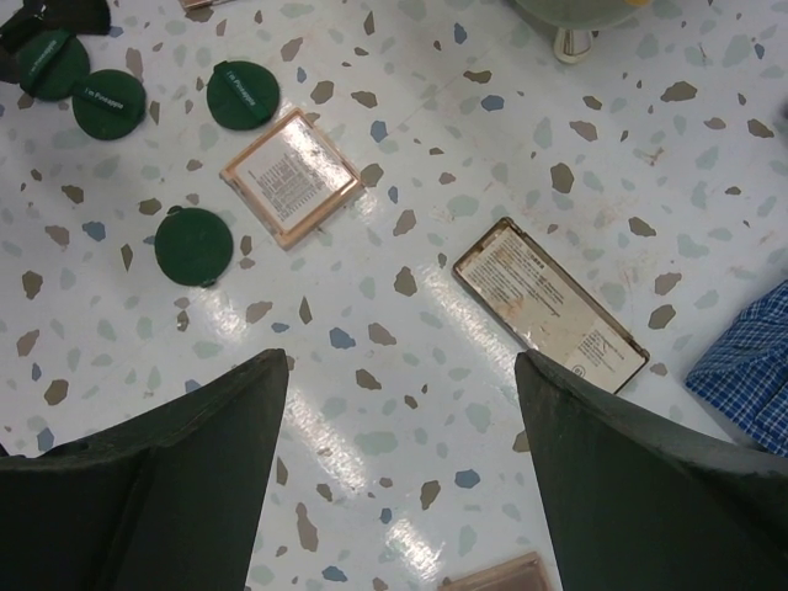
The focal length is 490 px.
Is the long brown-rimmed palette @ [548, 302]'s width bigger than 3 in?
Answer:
no
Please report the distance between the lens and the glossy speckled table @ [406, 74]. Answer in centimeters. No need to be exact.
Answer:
34 cm from the camera.
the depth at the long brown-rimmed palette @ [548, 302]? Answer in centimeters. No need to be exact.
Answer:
Somewhere near 31 cm.
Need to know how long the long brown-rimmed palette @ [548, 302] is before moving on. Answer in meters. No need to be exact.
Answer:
I'd say 0.13 m.
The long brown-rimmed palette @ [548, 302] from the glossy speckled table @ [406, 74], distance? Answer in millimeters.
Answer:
Roughly 187 mm.
